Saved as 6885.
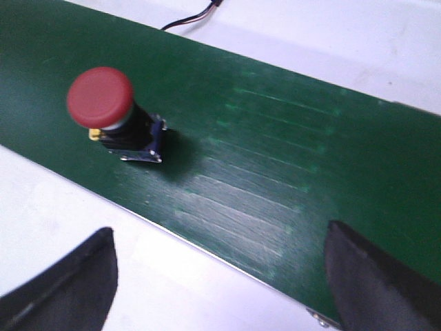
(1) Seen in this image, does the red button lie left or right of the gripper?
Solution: left
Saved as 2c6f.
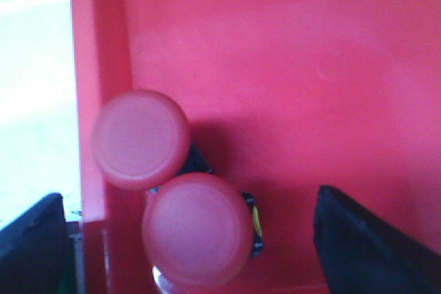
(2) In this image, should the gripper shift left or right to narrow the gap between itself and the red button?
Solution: left
